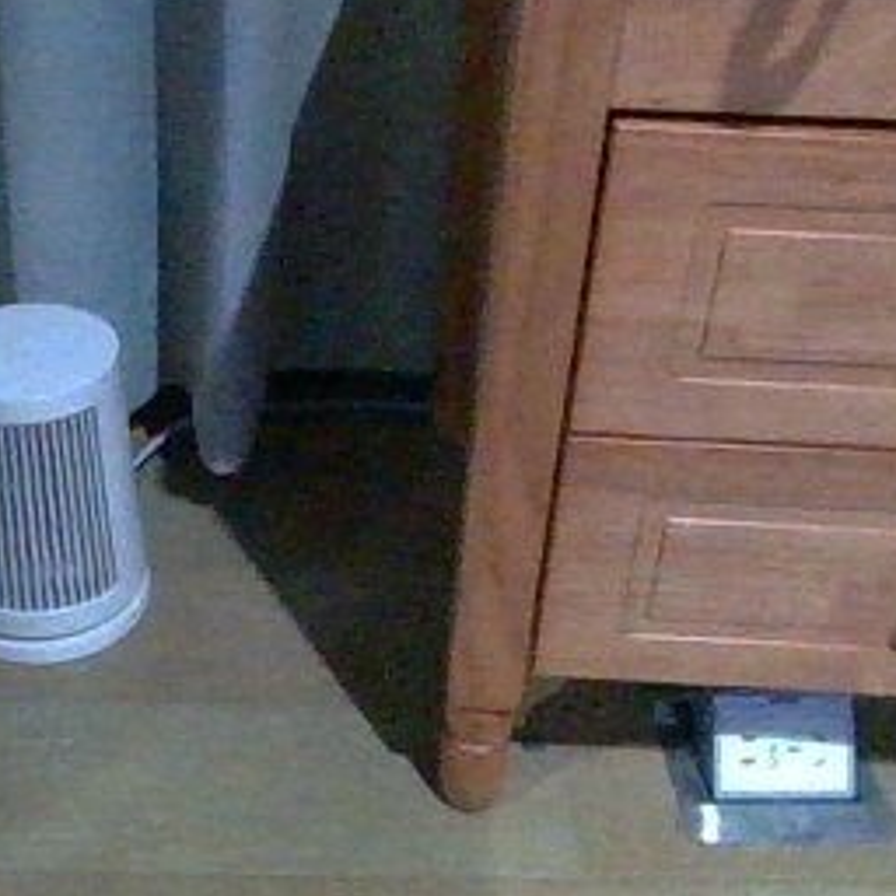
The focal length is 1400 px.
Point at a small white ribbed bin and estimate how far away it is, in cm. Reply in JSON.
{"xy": [43, 561], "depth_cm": 85.2}
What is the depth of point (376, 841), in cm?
77.3
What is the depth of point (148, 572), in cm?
95.7
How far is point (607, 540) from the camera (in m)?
0.666
